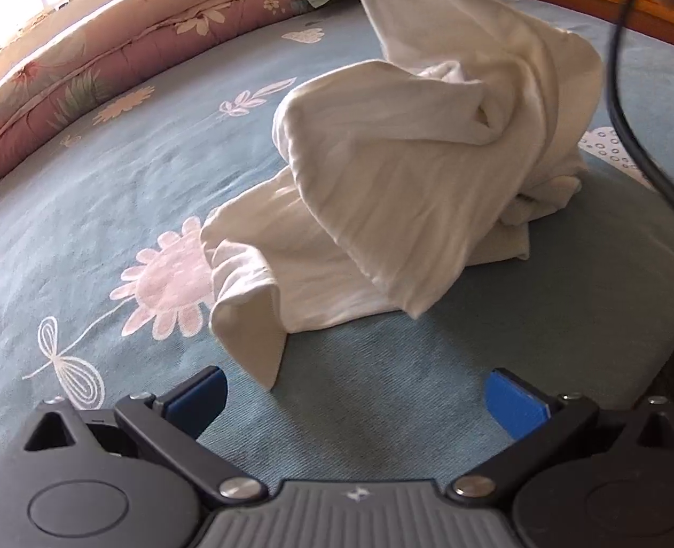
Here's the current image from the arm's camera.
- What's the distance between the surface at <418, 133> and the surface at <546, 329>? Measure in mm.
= 134
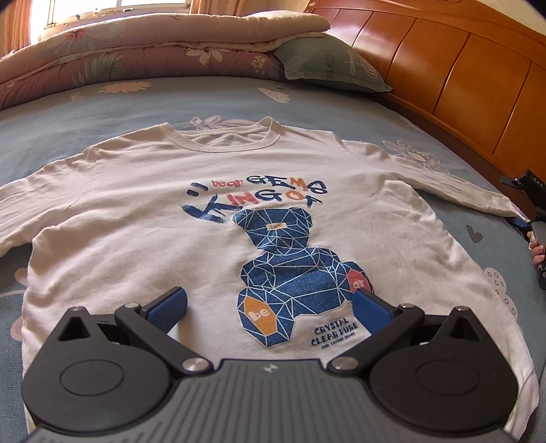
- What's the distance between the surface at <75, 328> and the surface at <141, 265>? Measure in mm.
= 91
